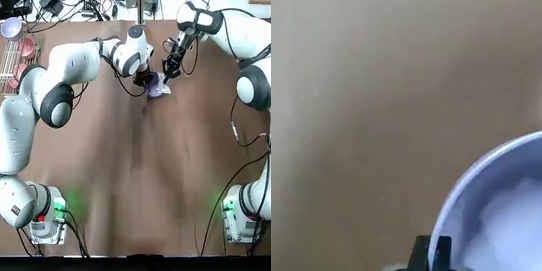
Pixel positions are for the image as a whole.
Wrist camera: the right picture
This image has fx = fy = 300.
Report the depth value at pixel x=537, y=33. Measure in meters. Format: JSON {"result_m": 0.175}
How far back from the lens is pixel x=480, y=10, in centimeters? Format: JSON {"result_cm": 17.4}
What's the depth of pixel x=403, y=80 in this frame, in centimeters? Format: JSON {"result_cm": 17.9}
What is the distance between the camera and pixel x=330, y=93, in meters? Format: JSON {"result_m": 0.181}
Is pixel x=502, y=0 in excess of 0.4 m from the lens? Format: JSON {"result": false}
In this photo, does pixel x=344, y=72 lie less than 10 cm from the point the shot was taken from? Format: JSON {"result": false}
